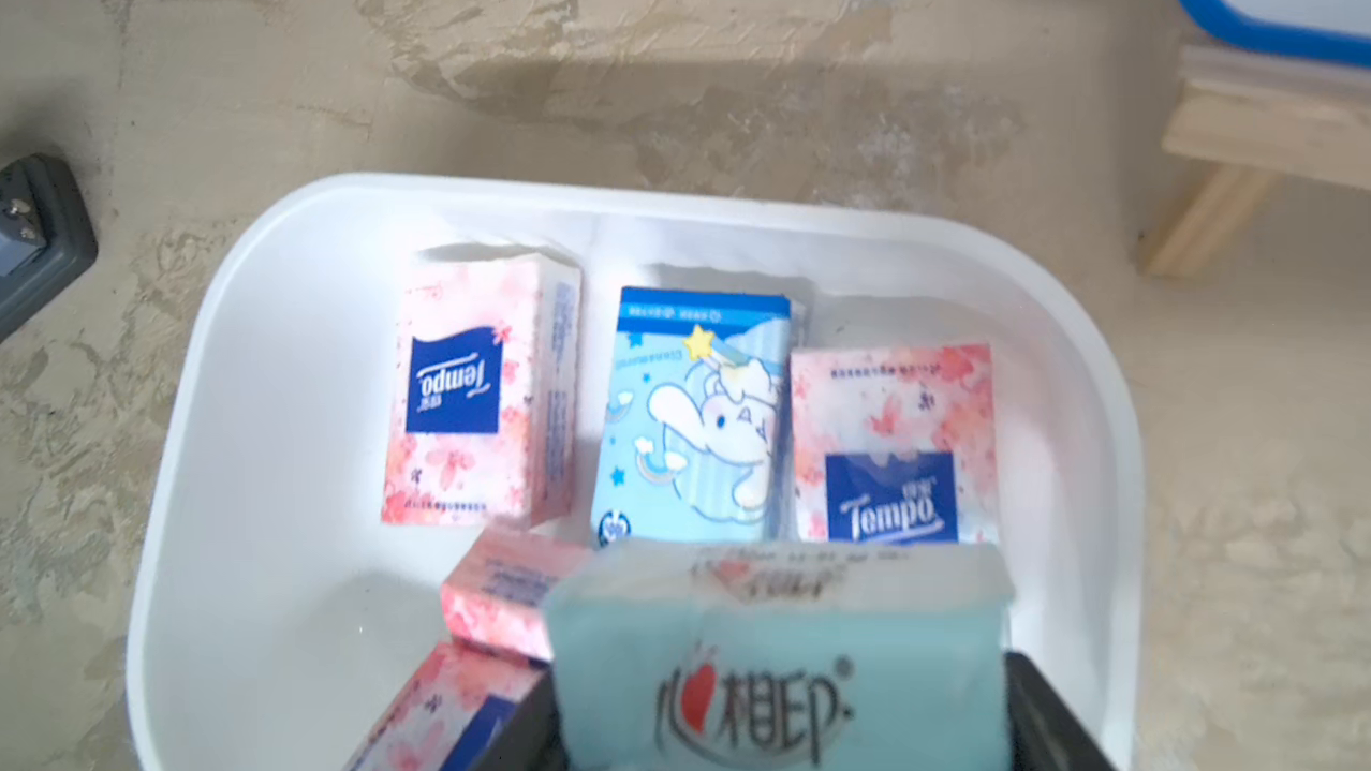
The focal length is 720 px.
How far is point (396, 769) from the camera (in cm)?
16.3
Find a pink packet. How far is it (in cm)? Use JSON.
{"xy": [510, 567], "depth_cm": 19.5}
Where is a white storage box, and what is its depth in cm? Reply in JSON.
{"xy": [288, 598], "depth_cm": 22.7}
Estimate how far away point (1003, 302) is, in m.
0.172
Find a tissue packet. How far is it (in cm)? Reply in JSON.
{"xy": [781, 683], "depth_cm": 7.5}
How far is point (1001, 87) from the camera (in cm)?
22.5
